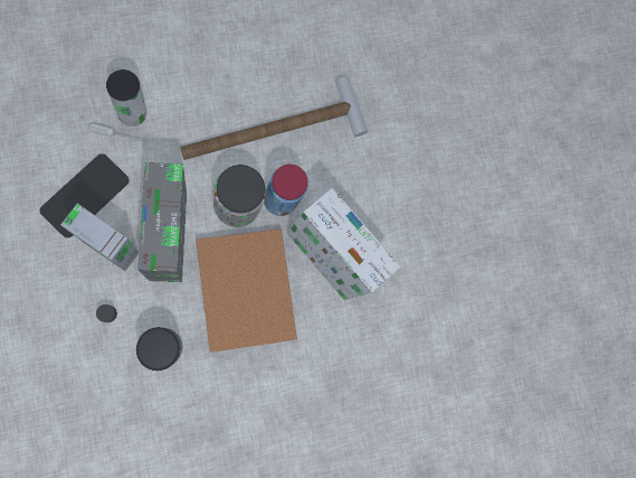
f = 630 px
What's the depth of the box at (x=342, y=246) in this frame in centimeters? 95.3
What's the depth of the jar at (x=285, y=189) in this frame in centimeters? 100.7
What's the depth of pixel (x=529, y=146) in this frame in centimeters? 125.3
What's the depth of pixel (x=276, y=198) in this frame in centimeters? 102.7
What's the depth of pixel (x=400, y=373) in this frame in centimeters? 114.2
What's the depth of pixel (x=277, y=299) in this frame in centimeters? 108.3
